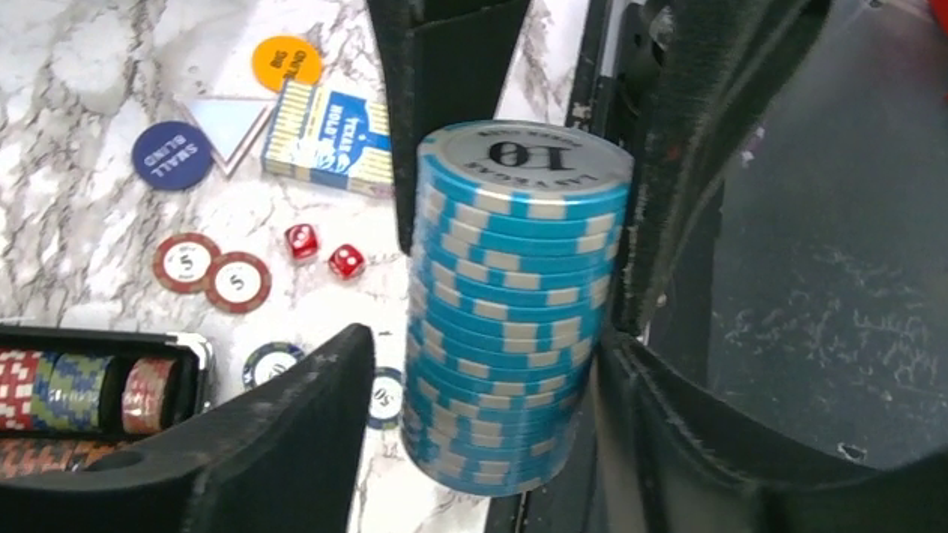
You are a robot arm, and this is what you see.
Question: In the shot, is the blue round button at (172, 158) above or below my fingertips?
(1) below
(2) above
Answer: (2) above

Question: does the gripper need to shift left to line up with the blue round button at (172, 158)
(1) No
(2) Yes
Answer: (2) Yes

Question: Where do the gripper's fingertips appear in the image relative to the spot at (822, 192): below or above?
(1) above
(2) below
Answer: (2) below

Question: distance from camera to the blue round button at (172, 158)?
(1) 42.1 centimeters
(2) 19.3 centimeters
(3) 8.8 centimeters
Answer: (1) 42.1 centimeters

